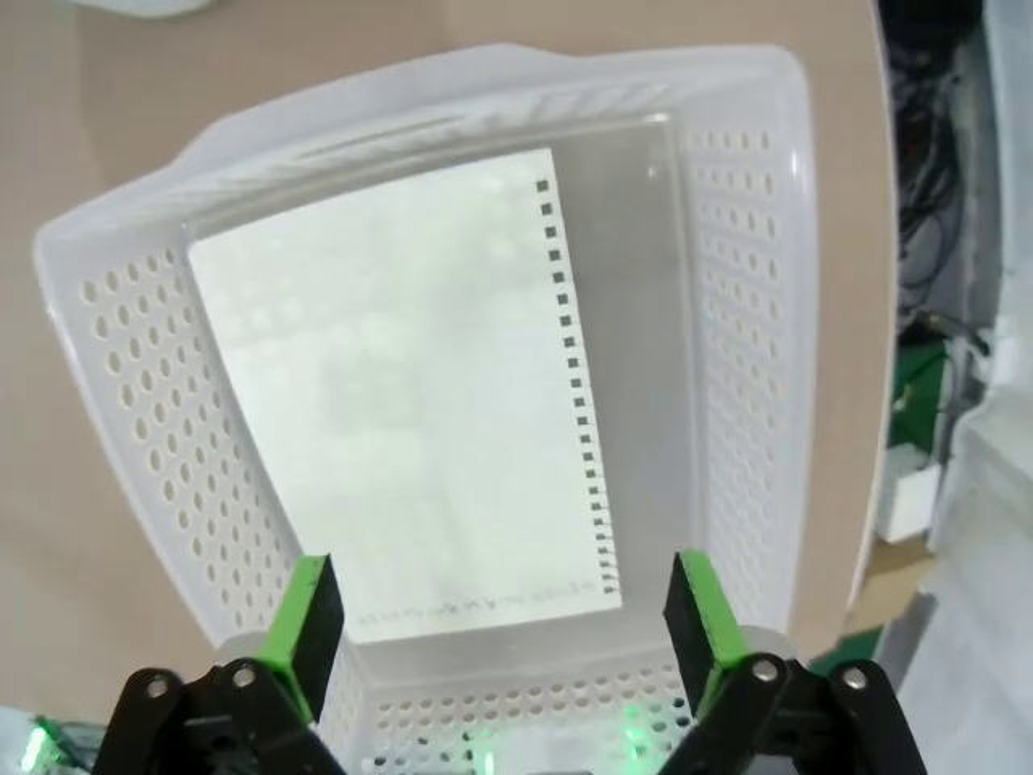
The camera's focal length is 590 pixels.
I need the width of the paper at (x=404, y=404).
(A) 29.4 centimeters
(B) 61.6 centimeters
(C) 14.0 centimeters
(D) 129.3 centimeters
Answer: (C)
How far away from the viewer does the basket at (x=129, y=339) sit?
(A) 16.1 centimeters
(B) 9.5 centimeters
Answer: (A)
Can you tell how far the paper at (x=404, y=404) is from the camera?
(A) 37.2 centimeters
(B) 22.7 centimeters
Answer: (B)
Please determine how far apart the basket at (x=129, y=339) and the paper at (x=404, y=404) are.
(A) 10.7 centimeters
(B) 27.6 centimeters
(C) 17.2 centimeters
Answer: (A)
